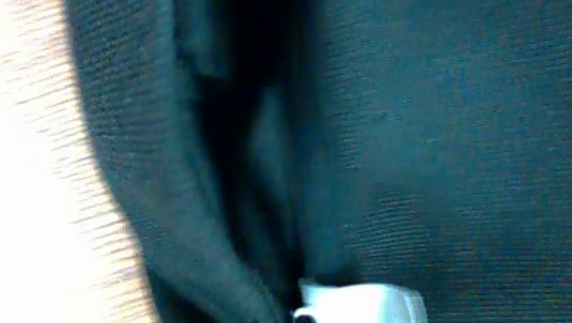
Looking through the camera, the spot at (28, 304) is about 17.0cm away.
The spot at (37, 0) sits 15.8cm from the camera.
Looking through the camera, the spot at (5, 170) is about 16.3cm away.
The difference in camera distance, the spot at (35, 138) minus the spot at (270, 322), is 7.9cm.
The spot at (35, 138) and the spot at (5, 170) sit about 1.5cm from each other.
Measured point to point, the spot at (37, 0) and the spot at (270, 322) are 13.7cm apart.
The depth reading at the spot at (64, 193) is 16.7cm.
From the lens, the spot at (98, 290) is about 17.3cm away.
